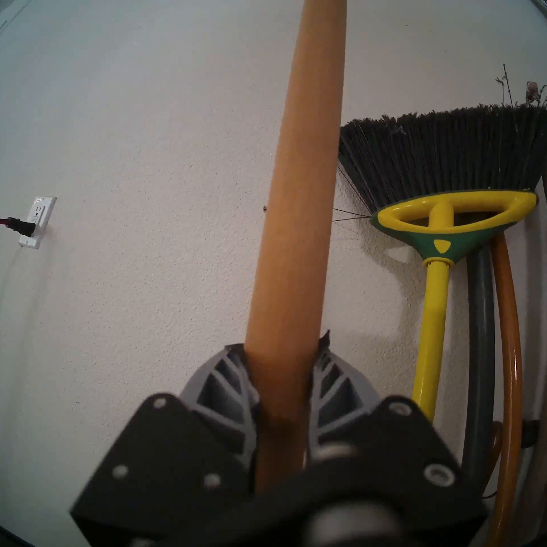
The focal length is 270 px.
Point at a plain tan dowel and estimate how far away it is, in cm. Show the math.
Position in the image: (285, 314)
Endpoints: (261, 240), (328, 249)
Apparent span = √((328 - 261)² + (249 - 240)²) = 68 px
Real span ≈ 2.7 cm
Depth = focal length · real span / apparent span = 270 · 2.7 / 68 = 10.7 cm
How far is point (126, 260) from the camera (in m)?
0.45
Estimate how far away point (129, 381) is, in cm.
40.2
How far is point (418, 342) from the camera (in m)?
0.36
